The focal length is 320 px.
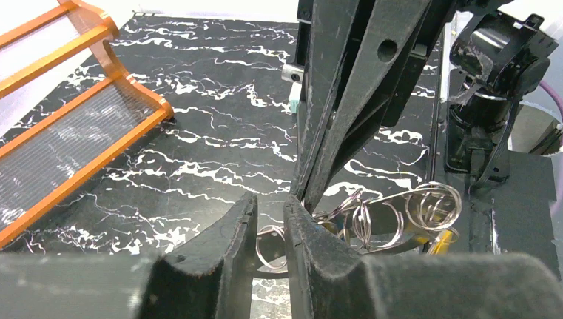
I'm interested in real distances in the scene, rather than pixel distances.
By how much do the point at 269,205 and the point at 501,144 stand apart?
283mm

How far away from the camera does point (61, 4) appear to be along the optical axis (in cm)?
47.6

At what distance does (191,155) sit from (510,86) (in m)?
0.406

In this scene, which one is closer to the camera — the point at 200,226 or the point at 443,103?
the point at 200,226

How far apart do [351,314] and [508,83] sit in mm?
395

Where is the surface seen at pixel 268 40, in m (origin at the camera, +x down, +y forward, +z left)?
(-0.237, 0.637, 0.027)

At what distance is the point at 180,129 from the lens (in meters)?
0.509

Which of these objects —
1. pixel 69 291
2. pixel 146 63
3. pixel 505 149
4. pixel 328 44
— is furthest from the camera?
pixel 146 63

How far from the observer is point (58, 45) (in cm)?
48.4

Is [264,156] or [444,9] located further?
[264,156]

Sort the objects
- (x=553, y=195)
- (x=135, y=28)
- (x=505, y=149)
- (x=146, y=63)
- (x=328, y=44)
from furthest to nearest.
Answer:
1. (x=135, y=28)
2. (x=146, y=63)
3. (x=505, y=149)
4. (x=553, y=195)
5. (x=328, y=44)

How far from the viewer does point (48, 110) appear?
591 mm

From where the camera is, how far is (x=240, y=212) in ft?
0.376

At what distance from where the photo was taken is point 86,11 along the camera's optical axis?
0.434 metres

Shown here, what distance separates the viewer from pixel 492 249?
13.20 inches

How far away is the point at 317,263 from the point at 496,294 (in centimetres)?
4.1

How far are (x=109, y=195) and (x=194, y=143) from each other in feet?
0.454

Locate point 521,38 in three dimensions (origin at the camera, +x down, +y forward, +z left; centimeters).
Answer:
(-11.9, 31.5, -23.4)

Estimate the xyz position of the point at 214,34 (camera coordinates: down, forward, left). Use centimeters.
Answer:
(-26.6, 67.8, 14.2)

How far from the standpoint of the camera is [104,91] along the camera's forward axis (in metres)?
0.573

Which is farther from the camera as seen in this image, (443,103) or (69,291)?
(443,103)

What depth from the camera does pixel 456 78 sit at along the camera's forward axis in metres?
0.487

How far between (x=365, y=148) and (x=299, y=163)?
30.9 centimetres
